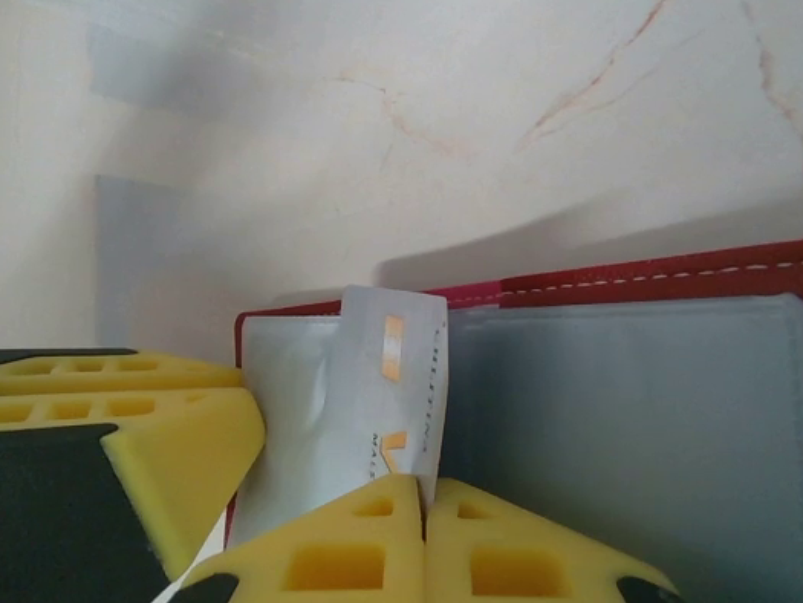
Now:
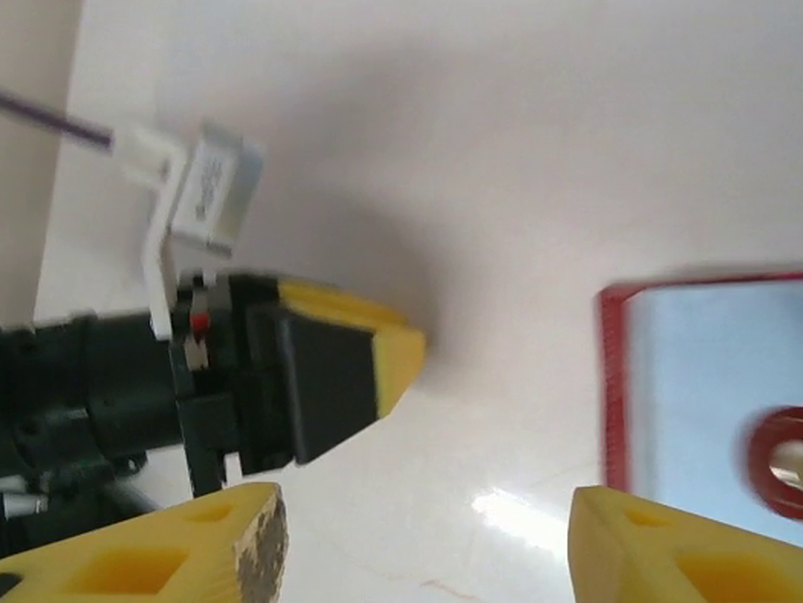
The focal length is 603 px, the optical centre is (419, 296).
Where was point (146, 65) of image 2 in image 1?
[9, 263]
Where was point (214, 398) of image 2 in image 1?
moved
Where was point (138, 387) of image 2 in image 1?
moved
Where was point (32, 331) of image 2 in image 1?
moved
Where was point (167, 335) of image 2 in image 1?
moved
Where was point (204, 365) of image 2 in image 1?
moved
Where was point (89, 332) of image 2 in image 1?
moved
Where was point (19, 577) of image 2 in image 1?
on the gripper
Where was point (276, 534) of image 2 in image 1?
on the gripper
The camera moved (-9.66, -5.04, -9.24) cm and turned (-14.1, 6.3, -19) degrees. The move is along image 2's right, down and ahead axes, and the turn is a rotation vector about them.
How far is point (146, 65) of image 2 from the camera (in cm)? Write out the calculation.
Match in image 1: (9, 263)
Lens distortion: small
With the camera's turn undone = (9, 263) rotated by (14.1, -6.3, 19) degrees = (-67, -69)
Parallax in x = -67 − 146 = -213 px
Pixels from centre = -67 − 419 = -486 px
Depth = (focal length × move right − pixels from centre × move ahead) ÷ parallax = (603 × (-9.66) − (-486) × (-9.24)) ÷ (-213) = (-5824.98 − 4490.64) ÷ (-213) = -10315.62 ÷ (-213) = 48.4 cm
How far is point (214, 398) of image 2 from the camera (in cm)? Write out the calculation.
Match in image 1: it moved, so can't triangulate
Depth by eye ≈ 20.6 cm
